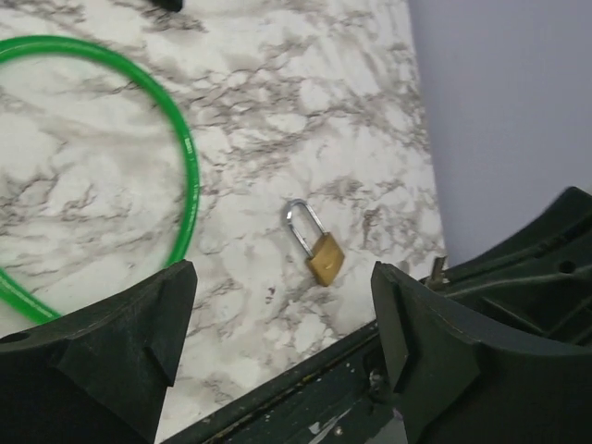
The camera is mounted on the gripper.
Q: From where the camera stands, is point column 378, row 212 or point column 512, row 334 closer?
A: point column 512, row 334
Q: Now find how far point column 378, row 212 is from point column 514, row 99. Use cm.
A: 38.1 centimeters
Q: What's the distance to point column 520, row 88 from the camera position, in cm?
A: 69.0 centimeters
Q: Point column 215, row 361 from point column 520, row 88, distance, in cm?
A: 72.9 centimeters
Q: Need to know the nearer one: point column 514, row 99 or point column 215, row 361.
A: point column 215, row 361
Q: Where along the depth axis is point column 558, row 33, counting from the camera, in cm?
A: 64.4 centimeters
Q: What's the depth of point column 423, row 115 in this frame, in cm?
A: 77.7 centimeters
